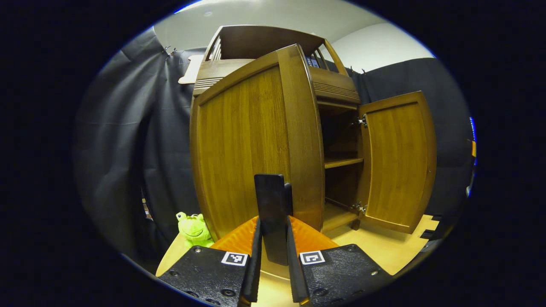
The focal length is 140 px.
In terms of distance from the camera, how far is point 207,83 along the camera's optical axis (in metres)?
0.267

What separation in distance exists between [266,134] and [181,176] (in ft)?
2.217

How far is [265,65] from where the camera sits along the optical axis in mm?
149

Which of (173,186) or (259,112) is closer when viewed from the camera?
(259,112)

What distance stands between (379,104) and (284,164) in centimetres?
41.1

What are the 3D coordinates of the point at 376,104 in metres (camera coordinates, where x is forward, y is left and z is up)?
(0.313, -0.336, 0.184)

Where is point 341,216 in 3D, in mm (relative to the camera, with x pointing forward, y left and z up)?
(485, -300, -305)

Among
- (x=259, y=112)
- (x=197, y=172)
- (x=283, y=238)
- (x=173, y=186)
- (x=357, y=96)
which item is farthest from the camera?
(x=173, y=186)

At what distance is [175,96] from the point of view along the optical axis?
1.860 feet

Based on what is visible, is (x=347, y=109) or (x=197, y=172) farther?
(x=347, y=109)

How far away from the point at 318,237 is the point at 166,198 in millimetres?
763

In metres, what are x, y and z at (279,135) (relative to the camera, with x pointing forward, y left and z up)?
(0.147, -0.008, 0.025)

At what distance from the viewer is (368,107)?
348 mm

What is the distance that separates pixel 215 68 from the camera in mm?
274

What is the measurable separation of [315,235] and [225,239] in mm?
72

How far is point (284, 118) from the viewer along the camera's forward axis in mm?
142

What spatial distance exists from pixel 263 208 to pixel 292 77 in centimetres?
15.7

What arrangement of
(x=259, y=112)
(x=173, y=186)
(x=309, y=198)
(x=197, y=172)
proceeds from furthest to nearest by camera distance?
1. (x=173, y=186)
2. (x=197, y=172)
3. (x=259, y=112)
4. (x=309, y=198)

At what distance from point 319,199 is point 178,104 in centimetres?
82.0

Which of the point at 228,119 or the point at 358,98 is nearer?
the point at 228,119

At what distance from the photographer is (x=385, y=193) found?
31.4 cm

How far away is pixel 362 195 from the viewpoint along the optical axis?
16.43 inches

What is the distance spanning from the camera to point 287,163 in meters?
0.141
